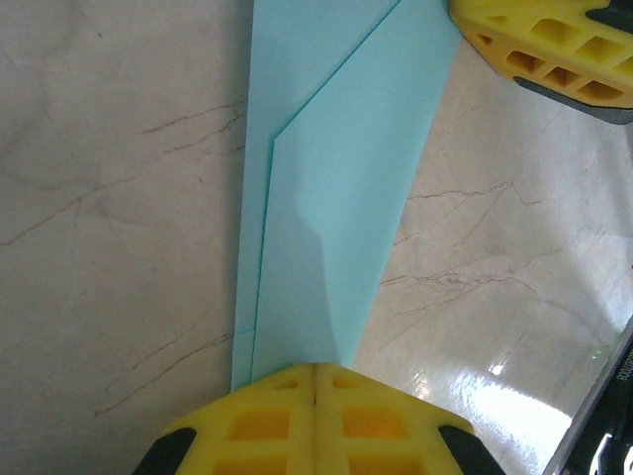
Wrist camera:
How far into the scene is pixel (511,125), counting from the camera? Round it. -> Its depth is about 14 cm.
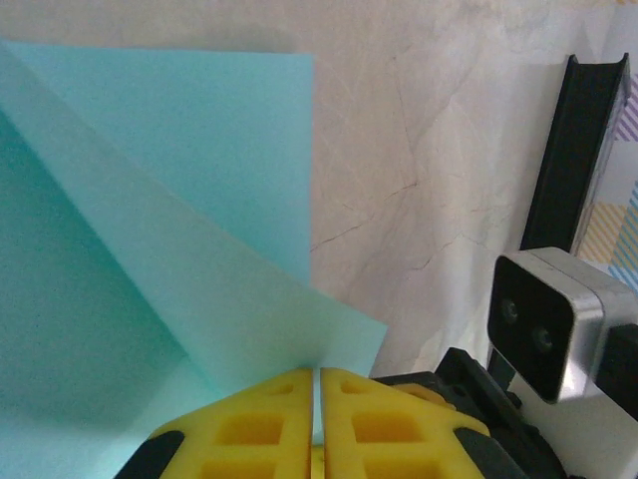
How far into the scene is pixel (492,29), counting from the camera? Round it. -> Its depth is about 20 cm.
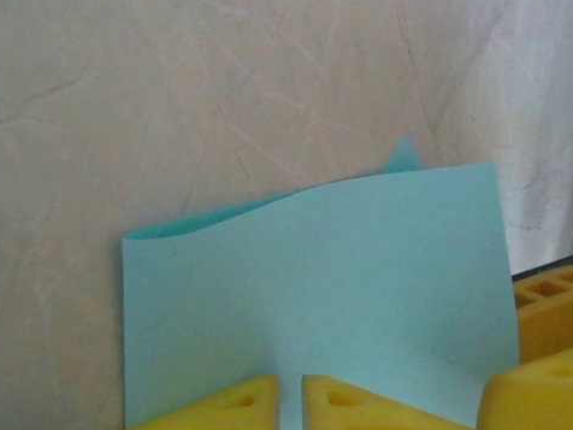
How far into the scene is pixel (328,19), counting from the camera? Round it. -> Its depth is about 8 cm.
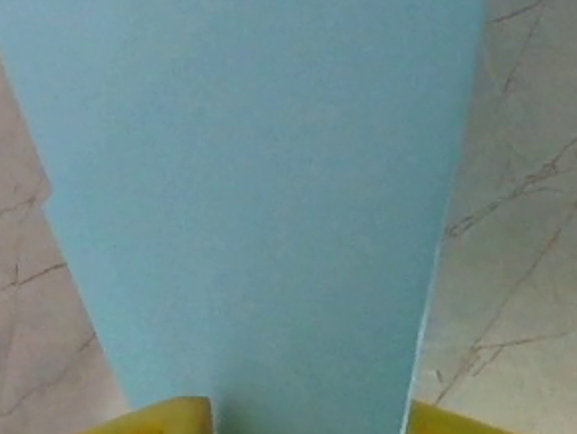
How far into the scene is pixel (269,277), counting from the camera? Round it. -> Its depth is about 11 cm.
